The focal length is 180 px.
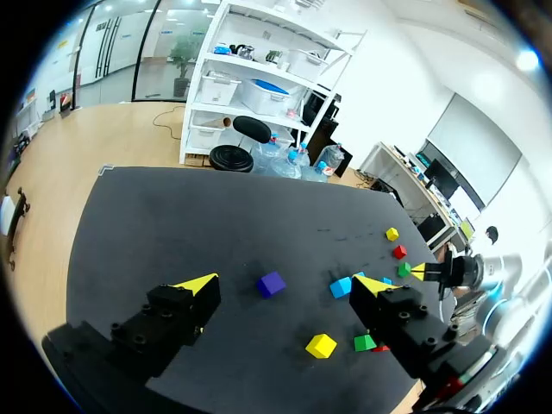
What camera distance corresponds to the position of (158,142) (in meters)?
1.483

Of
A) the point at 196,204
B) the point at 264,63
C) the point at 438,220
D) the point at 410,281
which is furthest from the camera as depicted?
the point at 438,220

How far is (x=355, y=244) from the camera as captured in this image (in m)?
0.447

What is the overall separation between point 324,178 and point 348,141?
1293mm

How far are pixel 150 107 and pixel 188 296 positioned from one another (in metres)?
3.197

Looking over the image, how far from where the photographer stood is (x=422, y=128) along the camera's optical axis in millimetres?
2388

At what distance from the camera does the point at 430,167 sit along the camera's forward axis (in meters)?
2.093

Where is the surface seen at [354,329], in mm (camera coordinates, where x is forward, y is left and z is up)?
(277, -135, -228)

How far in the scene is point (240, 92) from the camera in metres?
1.368

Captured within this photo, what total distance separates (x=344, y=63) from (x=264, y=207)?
7.342 feet

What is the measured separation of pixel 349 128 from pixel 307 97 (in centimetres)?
90.1

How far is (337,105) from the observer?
1841 mm

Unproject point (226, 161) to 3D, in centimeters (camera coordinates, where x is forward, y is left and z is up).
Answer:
(112.8, 38.4, 32.4)

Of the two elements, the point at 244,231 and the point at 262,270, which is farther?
the point at 244,231

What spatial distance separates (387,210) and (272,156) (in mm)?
976

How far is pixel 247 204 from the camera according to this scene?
38.3 cm

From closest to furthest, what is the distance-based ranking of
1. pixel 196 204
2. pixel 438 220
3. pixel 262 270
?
pixel 262 270 < pixel 196 204 < pixel 438 220

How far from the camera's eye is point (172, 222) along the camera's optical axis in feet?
0.916

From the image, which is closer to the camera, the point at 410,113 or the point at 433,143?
the point at 410,113

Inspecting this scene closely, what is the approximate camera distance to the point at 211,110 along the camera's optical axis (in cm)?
117.1

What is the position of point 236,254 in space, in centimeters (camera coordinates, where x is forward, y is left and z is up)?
(29.6, 8.1, -7.5)

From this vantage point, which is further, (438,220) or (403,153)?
(403,153)

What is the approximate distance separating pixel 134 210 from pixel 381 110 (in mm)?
2975
